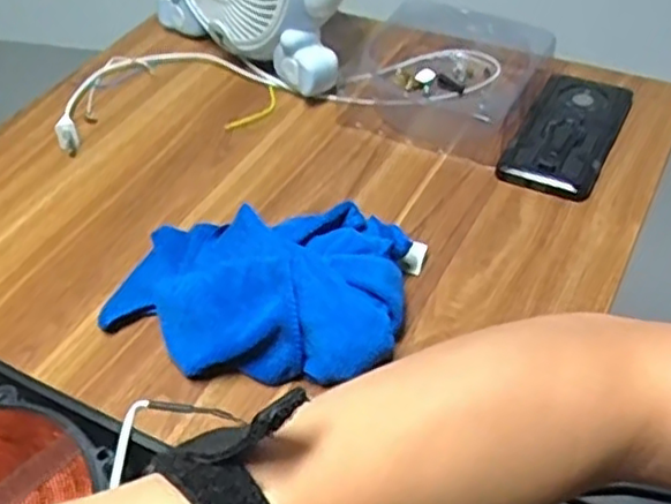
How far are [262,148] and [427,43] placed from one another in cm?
25.6

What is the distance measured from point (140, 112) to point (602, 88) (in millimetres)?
464

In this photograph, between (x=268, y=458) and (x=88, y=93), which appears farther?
(x=88, y=93)

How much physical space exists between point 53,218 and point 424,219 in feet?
1.06

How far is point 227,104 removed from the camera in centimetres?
77.1

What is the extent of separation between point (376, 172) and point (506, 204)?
119mm

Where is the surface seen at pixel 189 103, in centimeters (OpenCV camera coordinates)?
(-15.1, -15.4, 77.8)

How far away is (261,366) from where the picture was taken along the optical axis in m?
0.51

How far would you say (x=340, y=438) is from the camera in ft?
0.82

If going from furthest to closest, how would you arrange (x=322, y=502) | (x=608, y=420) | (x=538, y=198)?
(x=538, y=198) → (x=608, y=420) → (x=322, y=502)

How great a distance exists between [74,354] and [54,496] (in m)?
0.17

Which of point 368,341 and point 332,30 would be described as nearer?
point 368,341

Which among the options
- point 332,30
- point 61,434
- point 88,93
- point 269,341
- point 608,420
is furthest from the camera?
point 332,30

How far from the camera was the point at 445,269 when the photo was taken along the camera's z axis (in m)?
0.58

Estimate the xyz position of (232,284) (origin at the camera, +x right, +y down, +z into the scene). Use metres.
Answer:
(-0.070, 0.022, 0.512)

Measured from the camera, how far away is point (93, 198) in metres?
0.68

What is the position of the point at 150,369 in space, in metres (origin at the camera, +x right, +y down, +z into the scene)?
(-0.131, 0.083, 0.532)

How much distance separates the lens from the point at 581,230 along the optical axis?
60.4 cm

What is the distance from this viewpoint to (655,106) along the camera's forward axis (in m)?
0.71

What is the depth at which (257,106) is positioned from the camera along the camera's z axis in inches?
30.03

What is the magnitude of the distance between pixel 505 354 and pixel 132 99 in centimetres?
60.7

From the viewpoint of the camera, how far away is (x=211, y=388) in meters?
0.52

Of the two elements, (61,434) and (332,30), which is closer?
(61,434)
